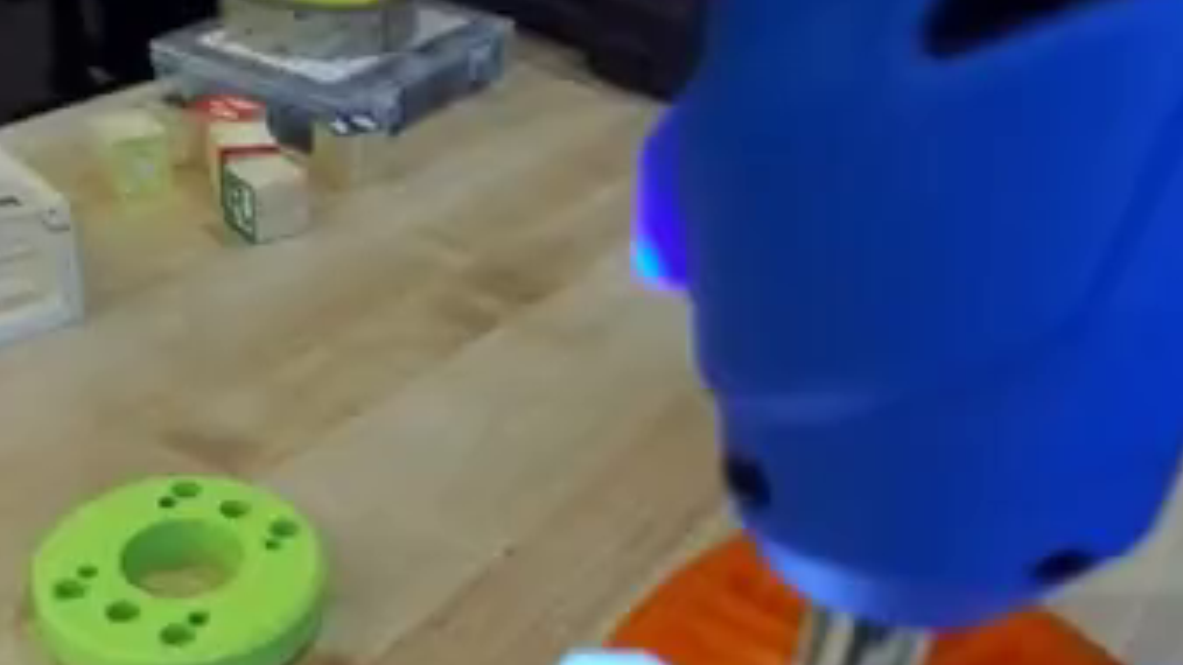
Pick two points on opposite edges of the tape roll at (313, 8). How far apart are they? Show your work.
Real size ≈ 10.7 cm
Edge pixels: (222, 7), (411, 7)
Apparent size = 411 − 222 = 189 px
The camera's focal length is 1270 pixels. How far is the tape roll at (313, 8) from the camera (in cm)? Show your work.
Depth = focal length × real size / apparent size = 1270 × 10.7 / 189 = 71.9 cm
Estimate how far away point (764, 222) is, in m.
0.09
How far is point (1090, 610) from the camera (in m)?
0.45
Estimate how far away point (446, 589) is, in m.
0.43
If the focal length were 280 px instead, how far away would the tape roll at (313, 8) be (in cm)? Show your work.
Depth = focal length × real size / apparent size = 280 × 10.7 / 189 = 15.9 cm
